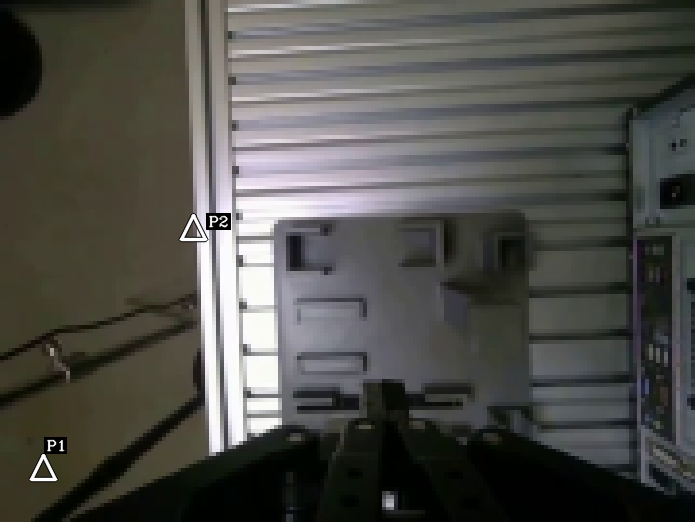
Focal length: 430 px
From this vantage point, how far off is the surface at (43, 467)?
Roughly 121.6 cm.
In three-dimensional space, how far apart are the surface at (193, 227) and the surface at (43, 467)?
Roughly 81.4 cm.
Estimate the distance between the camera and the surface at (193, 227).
Roughly 118.2 cm.
